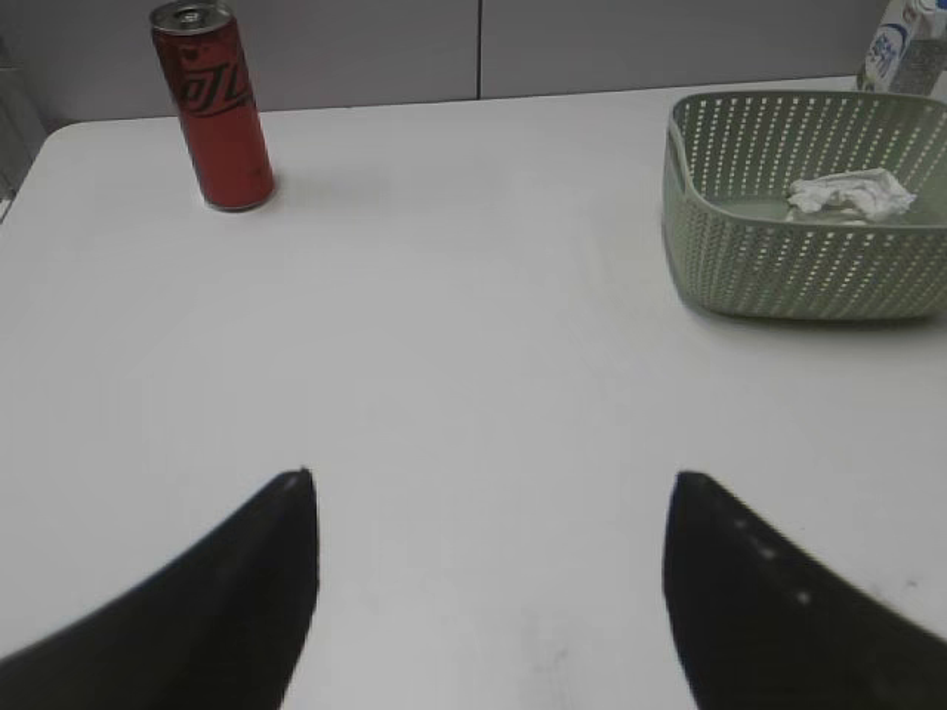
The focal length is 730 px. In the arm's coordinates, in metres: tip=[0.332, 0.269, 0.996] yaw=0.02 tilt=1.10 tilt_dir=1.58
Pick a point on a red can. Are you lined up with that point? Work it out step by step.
Red can: at (210, 104)
Spot straight below the gripper: below the picture
Error right in the picture ≈ -0.176 m
Error up in the picture ≈ 0.374 m
Picture right, in the arm's axes = (cos(yaw), sin(yaw)) = (cos(0.02), sin(0.02)) = (1.000, 0.020)
Picture up, in the arm's axes = (-sin(yaw), cos(yaw)) = (-0.020, 1.000)
Move = error right × picture right + error up × picture up = -0.176 × (1.000, 0.020) + 0.374 × (-0.020, 1.000) = (-0.183, 0.370) m
Target = tip + move = (0.332, 0.269) + (-0.183, 0.370) = (0.149, 0.639) m
Length of the move = √((-0.183)² + 0.370²) = 0.413 m
Lined up (within 0.02 m)? 0.413 ≥ 0.02, so no
